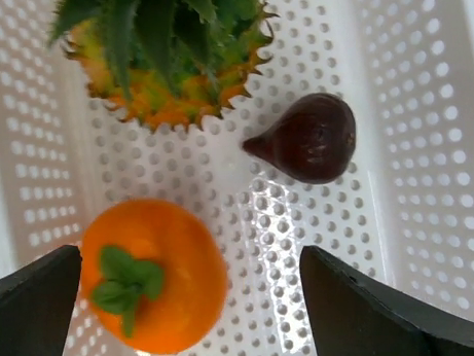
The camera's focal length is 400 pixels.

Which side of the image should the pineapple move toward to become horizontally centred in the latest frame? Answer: right
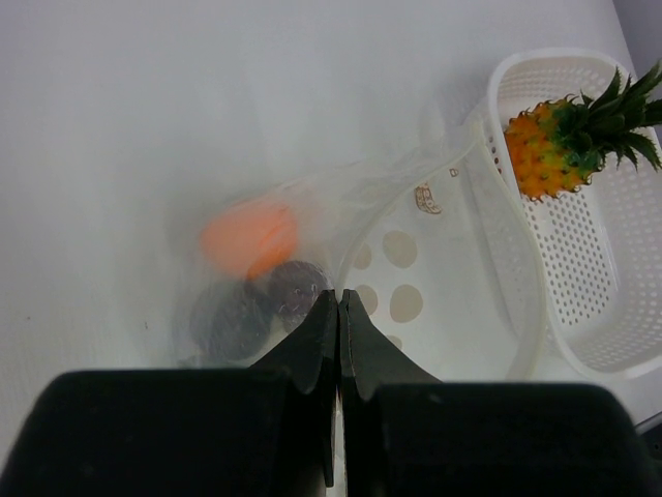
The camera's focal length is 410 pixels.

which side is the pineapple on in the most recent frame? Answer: right
